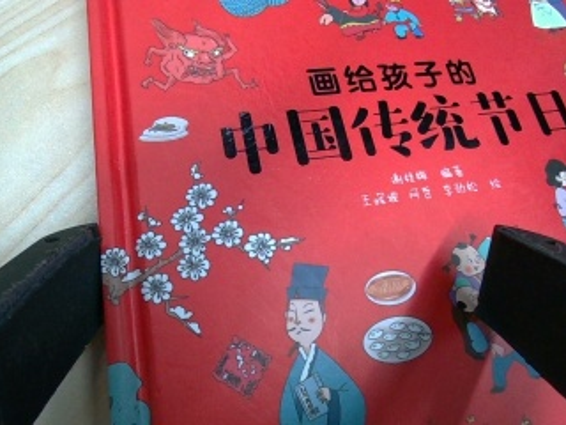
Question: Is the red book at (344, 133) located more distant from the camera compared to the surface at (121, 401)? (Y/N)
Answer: Y

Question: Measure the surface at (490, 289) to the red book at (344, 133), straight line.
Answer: 4.9 cm

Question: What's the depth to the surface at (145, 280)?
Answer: 8.2 cm

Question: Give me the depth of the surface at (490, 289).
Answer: 8.6 cm

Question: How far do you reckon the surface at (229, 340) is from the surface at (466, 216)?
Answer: 6.5 cm

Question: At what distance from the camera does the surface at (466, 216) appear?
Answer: 9.8 cm

